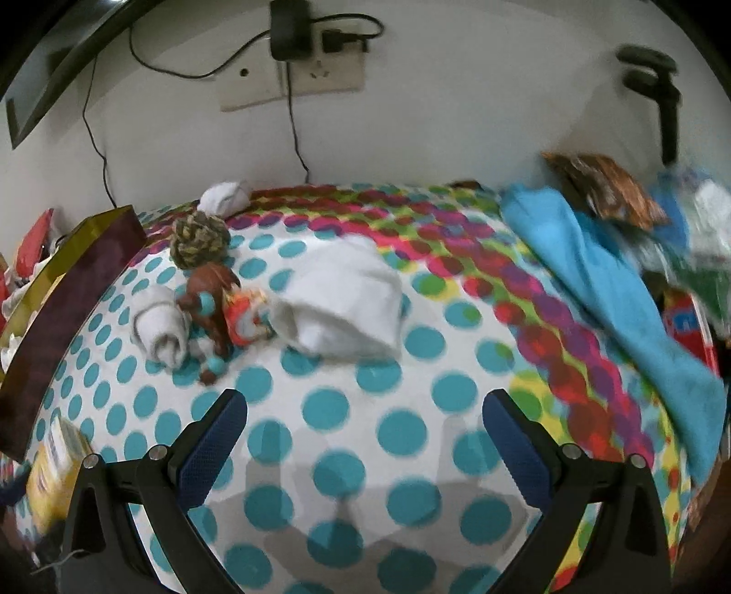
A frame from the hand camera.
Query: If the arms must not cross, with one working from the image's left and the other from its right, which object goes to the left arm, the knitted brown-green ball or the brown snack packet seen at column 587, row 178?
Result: the knitted brown-green ball
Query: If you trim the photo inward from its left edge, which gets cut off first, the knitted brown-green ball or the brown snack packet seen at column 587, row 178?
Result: the knitted brown-green ball
